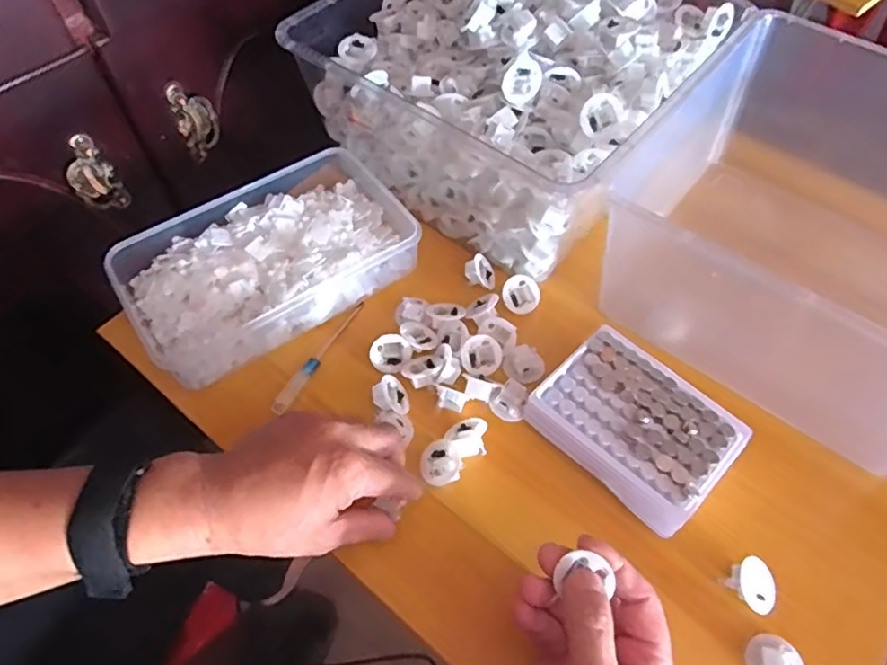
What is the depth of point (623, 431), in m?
0.413
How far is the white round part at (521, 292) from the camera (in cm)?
51.0
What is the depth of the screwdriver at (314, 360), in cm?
49.4
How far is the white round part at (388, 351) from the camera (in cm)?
47.9
